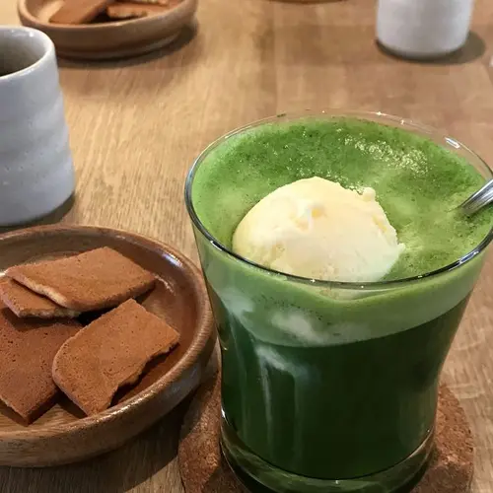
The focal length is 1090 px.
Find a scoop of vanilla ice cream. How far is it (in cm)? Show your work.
Position in the image: (319, 234)
Endpoints: (239, 224), (402, 246)
Span in pixels = sqrt((402 - 239)**2 + (246 - 224)**2) = 164 px
Real span ~ 4.7 cm
Depth = focal length * real span / span in pixels = 1090 * 4.7 / 164 = 31.2 cm
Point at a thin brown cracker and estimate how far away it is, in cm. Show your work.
Position in the image: (85, 279)
Endpoints: (6, 273), (154, 281)
Span in pixels = sqrt((154 - 6)**2 + (281 - 273)**2) = 148 px
Real span ~ 5.4 cm
Depth = focal length * real span / span in pixels = 1090 * 5.4 / 148 = 39.8 cm
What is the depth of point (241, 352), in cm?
33.2
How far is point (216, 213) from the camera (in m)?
0.325
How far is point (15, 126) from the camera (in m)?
0.440
